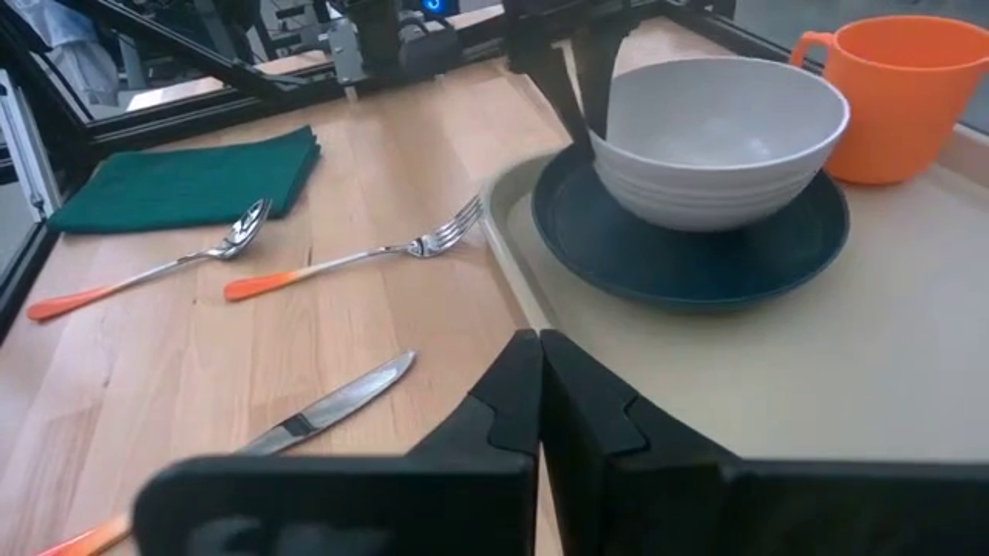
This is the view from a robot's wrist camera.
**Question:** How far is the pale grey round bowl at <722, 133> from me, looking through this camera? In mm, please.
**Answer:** The pale grey round bowl at <722, 133> appears at a camera distance of 353 millimeters.

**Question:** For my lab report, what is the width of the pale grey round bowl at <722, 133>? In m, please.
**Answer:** Width-wise, the pale grey round bowl at <722, 133> comes in at 0.130 meters.

